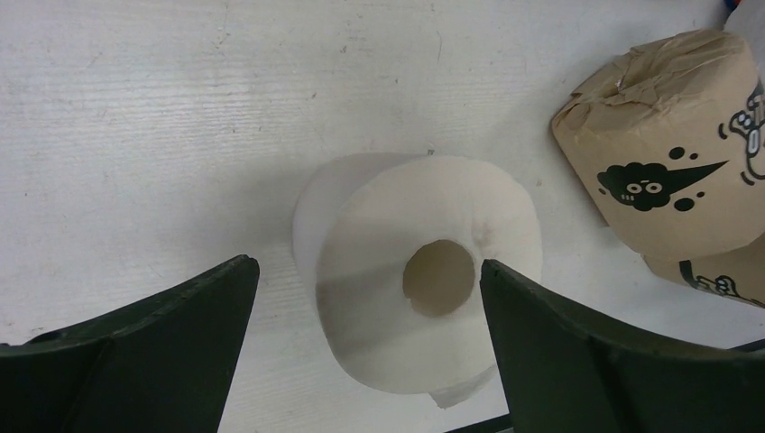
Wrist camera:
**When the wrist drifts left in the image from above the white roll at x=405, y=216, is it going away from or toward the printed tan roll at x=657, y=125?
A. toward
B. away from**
B

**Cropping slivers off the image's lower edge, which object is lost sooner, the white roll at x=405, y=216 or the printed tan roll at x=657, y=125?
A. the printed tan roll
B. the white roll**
B

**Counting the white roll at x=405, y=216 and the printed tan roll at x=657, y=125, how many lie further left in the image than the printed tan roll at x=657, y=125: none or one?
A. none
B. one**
B

